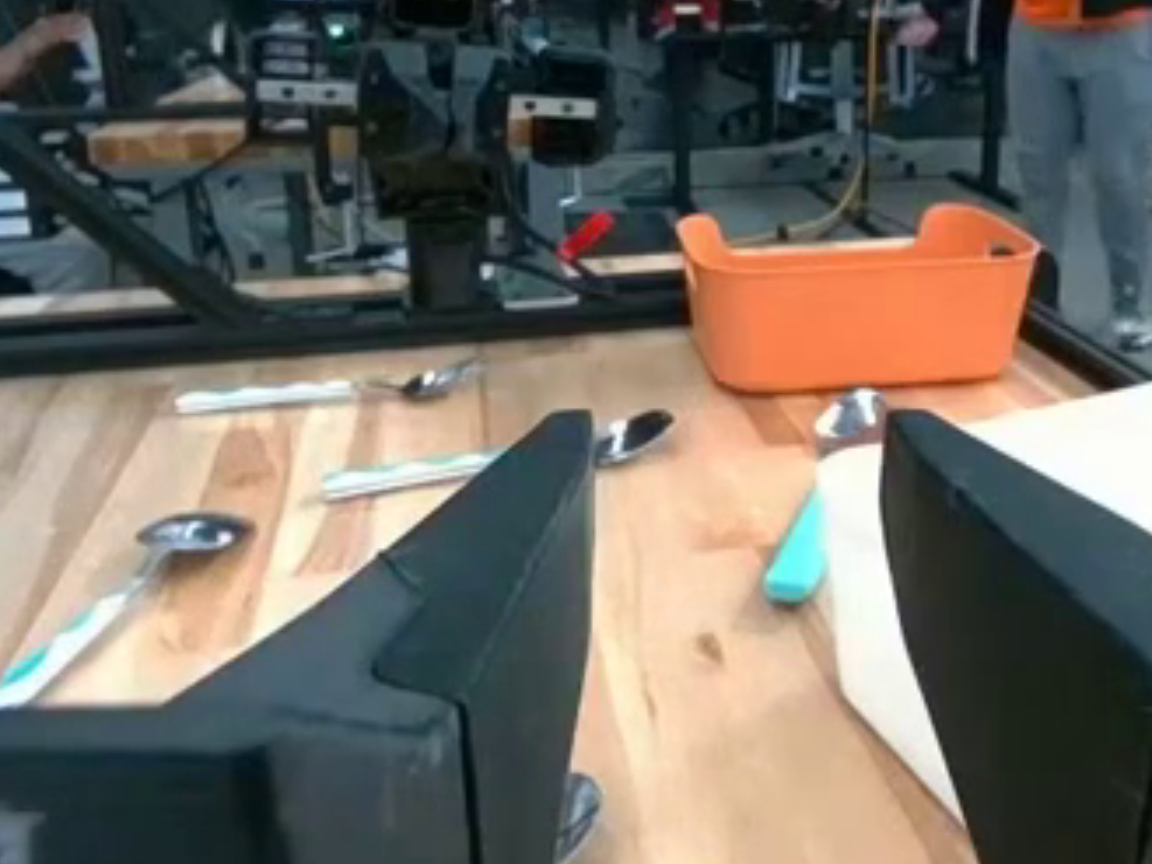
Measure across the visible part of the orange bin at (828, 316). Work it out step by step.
Real size ≈ 18.9 cm
Opposite edges: (691, 305), (1027, 290)
Apparent size = √((1027 − 691)² + (305 − 290)²) = 336 px
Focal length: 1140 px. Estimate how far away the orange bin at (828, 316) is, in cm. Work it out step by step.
Distance = focal length × real size / apparent size = 1140 × 18.9 / 336 = 64.1 cm
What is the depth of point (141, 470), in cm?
57.7
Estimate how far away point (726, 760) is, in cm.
36.4
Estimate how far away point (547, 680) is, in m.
0.076
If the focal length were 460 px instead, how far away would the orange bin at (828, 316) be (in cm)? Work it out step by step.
Distance = focal length × real size / apparent size = 460 × 18.9 / 336 = 25.9 cm
